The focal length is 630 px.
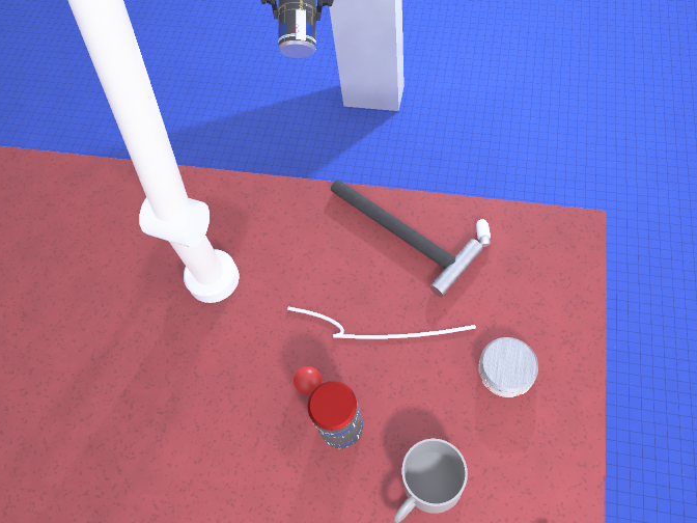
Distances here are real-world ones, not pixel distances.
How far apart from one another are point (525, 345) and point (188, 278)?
54.9cm

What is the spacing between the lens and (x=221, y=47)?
255.4cm

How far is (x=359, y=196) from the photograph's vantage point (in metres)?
1.098

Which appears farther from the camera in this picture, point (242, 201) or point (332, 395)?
point (242, 201)

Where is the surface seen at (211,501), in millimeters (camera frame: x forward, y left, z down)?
(903, 197, 345)

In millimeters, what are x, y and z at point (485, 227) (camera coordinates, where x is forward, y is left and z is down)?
(1050, -231, -57)

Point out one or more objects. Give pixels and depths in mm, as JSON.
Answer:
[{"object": "mug", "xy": [431, 477], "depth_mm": 885}, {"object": "ball", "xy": [307, 380], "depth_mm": 931}, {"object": "can", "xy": [508, 367], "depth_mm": 918}]

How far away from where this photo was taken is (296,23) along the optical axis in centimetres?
106.4

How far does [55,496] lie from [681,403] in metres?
1.567

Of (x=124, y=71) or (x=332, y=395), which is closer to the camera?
(x=124, y=71)

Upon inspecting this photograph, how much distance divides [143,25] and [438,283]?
7.214 feet

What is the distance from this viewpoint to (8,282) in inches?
43.78

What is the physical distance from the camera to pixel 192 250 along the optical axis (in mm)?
936

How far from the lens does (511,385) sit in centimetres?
90.5

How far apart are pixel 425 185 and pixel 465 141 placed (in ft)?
0.761

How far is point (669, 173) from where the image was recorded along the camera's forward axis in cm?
207.1

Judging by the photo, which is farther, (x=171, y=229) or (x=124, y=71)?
(x=171, y=229)

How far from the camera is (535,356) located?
3.036 feet
